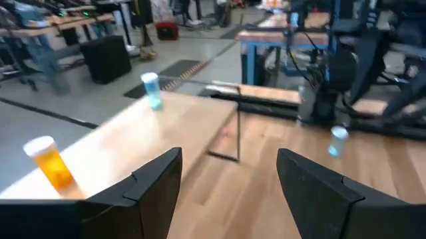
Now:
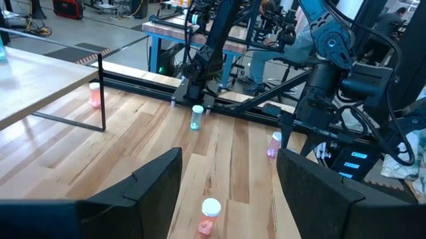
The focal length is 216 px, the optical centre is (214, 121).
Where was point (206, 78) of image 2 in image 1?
[340, 91]
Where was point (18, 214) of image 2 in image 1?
on the gripper
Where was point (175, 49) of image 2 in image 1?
[267, 52]
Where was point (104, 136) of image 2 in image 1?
[240, 168]
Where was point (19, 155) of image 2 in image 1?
hidden
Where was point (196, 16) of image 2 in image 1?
[295, 15]
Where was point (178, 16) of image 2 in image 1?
[270, 18]
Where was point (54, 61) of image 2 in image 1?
[197, 100]
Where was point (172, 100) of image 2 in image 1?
[298, 119]
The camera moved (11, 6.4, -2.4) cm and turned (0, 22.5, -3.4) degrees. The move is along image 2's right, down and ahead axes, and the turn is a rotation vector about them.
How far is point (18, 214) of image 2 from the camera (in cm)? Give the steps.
In image 1: it moves with the camera, so can't triangulate
Depth by eye ≈ 3.4 cm
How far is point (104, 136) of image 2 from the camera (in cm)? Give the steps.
In image 1: (240, 168)
Lens distortion: small
Corrected for the turn = (240, 168) rotated by (0, -22.5, 3.4) degrees = (151, 168)
Parallax in x = 151 - 104 = 47 px
Pixels from centre = 151 - 214 = -63 px
Depth = (focal length × move right - pixels from centre × move ahead) / parallax = (216 × 11 - (-63) × (-2.4)) / 47 = (2376 - 151.2) / 47 = 2224.8 / 47 = 47.3 cm
